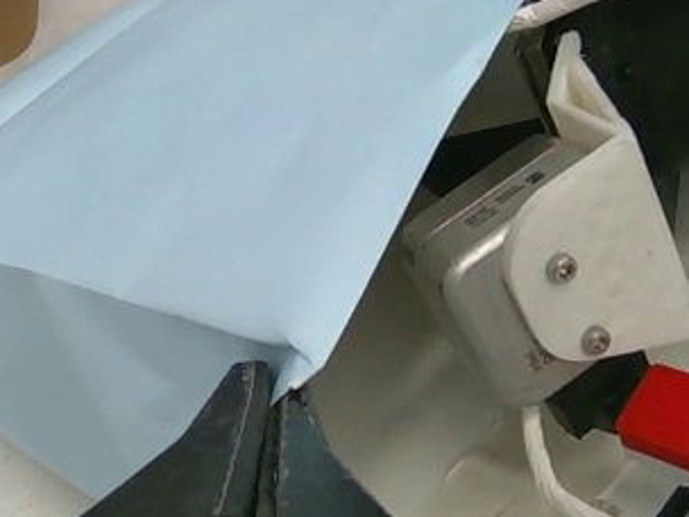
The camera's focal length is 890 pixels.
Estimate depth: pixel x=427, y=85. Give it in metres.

about 0.171 metres

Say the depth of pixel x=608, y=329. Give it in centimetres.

about 17.8 centimetres

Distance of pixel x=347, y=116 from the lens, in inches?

about 7.0 inches

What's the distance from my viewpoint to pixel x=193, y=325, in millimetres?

about 165 millimetres

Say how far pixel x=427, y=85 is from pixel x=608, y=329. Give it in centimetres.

about 6.0 centimetres

